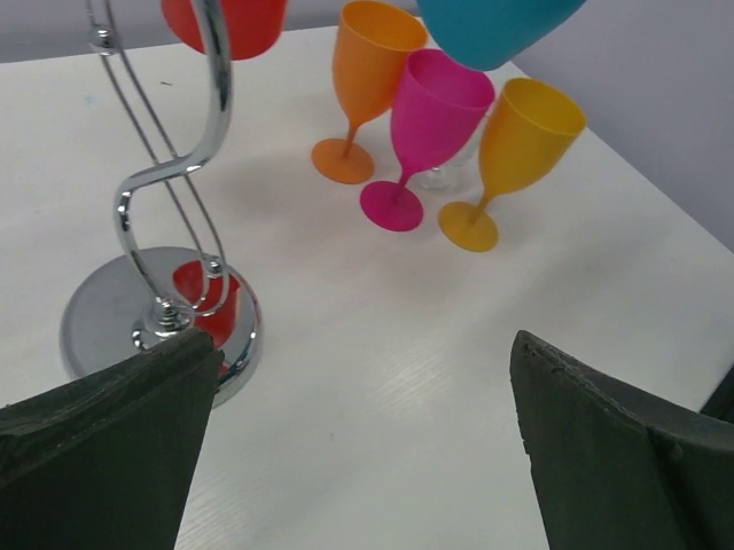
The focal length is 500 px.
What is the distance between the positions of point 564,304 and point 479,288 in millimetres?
104

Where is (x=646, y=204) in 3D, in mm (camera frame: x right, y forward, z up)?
(407, 713, 103)

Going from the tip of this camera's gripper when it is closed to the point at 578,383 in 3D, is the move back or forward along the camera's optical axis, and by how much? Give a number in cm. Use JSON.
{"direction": "back", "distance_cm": 5.2}

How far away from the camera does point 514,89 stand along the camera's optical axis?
458 mm

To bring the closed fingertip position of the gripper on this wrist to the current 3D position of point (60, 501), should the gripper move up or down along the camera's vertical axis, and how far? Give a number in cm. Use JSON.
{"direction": "down", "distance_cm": 1.7}

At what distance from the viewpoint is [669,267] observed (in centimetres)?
64.0

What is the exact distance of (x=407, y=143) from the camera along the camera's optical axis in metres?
0.451

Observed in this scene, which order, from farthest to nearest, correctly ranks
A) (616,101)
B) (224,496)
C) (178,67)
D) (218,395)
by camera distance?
(616,101) → (178,67) → (218,395) → (224,496)

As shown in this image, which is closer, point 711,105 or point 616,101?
point 711,105

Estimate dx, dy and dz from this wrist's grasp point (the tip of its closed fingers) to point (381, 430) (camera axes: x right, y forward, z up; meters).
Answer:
(0.013, 0.250, -0.107)

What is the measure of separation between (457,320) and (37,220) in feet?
1.252

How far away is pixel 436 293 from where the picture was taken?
50.0 centimetres

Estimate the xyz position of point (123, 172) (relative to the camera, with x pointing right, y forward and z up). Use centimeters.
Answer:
(-23.1, 47.5, 9.7)

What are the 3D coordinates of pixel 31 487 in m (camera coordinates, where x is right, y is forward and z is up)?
(-0.048, 0.071, -0.031)

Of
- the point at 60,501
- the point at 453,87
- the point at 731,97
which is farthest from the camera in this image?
the point at 731,97

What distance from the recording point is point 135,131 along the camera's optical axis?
510 mm

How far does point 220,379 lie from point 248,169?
9.64 inches

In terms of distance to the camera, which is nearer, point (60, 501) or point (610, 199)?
point (60, 501)

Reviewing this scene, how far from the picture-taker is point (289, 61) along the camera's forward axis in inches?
26.00

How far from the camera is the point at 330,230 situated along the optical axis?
1.667 feet

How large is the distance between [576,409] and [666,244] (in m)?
0.687

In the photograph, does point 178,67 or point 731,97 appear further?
point 731,97

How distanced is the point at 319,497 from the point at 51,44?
0.572 m

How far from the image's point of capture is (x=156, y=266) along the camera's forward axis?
0.403 m

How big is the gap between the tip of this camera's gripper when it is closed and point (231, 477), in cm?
25.1

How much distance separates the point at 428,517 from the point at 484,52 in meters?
0.321

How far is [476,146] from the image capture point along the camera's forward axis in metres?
0.615
